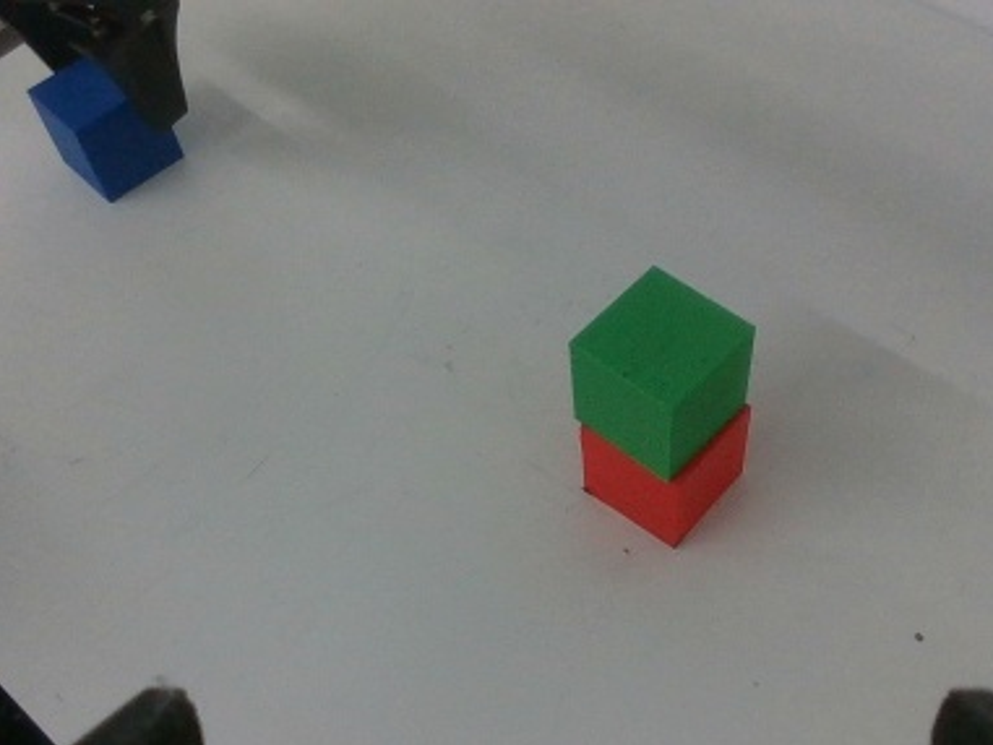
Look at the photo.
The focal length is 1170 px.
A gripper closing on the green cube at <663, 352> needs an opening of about seven centimetres.
